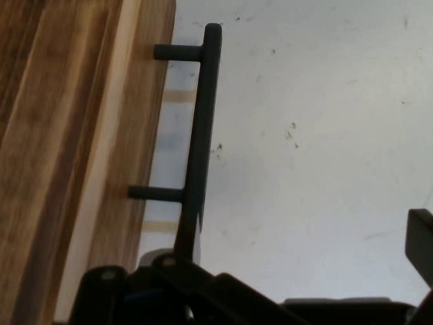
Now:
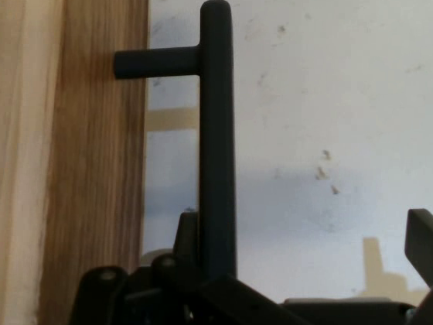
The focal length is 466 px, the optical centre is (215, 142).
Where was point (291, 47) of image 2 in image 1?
[279, 62]
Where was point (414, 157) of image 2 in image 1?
[344, 131]
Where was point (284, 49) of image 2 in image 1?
[275, 63]
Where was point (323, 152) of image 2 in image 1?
[292, 123]
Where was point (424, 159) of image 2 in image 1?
[350, 132]
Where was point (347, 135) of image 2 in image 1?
[307, 116]
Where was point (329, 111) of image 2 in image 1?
[298, 101]
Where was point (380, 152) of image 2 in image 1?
[325, 127]
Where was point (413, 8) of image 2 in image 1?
[355, 47]
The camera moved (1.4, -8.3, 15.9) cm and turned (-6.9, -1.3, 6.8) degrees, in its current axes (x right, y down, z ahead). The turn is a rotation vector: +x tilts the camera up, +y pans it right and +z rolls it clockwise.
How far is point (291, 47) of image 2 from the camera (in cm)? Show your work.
Match in image 1: (279, 62)
Lens distortion: small
Without the rotation = (279, 62) rotated by (6.9, 1.3, -6.8) degrees = (278, -6)
Shift in y = -6 − 47 = -53 px
Pixels from centre = -6 − 142 = -148 px
Depth = (focal length × move down − pixels from centre × move ahead) ÷ shift = (466 × (-8.3) − (-148) × 15.9) ÷ (-53) = (-3867.8 − (-2353.2)) ÷ (-53) = -1514.6 ÷ (-53) = 28.6 cm
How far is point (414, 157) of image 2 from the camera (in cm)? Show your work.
Match in image 1: (344, 131)
Lens distortion: small
Without the rotation = (344, 131) rotated by (6.9, 1.3, -6.8) degrees = (351, 58)
Shift in y = 58 − 157 = -99 px
Pixels from centre = 58 − 142 = -84 px
Depth = (focal length × move down − pixels from centre × move ahead) ÷ shift = (466 × (-8.3) − (-84) × 15.9) ÷ (-99) = (-3867.8 − (-1335.6)) ÷ (-99) = -2532.2 ÷ (-99) = 25.6 cm
